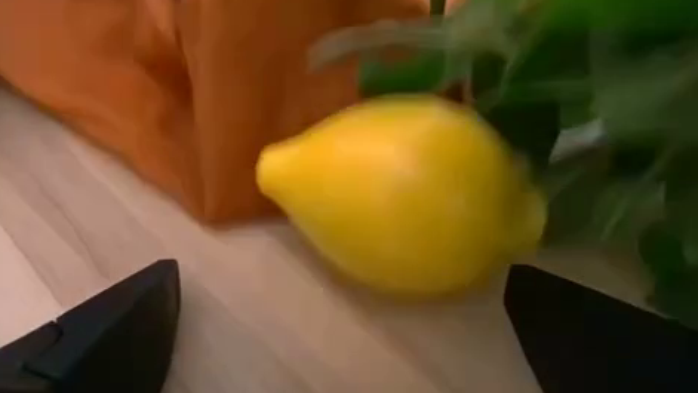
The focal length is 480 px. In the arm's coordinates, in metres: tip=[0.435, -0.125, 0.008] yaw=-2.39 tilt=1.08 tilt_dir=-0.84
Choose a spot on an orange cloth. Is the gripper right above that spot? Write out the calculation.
Orange cloth: at (209, 34)
Where the gripper would land: (341, 287)
Offset right in the picture ≈ -0.033 m
Offset up in the picture ≈ 0.047 m
Picture right, in the arm's axes = (cos(yaw), sin(yaw)) = (cos(-2.39), sin(-2.39)) = (-0.731, -0.683)
Picture up, in the arm's axes = (-sin(yaw), cos(yaw)) = (0.683, -0.731)
Move = offset right × picture right + offset up × picture up = -0.033 × (-0.731, -0.683) + 0.047 × (0.683, -0.731) = (0.056, -0.012) m
New position = tip + move = (0.435, -0.125) + (0.056, -0.012) = (0.491, -0.137) m
Distance to move = √(0.056² + (-0.012)²) = 0.057 m
Lined up (within 0.02 m)? 0.057 ≥ 0.02, so no
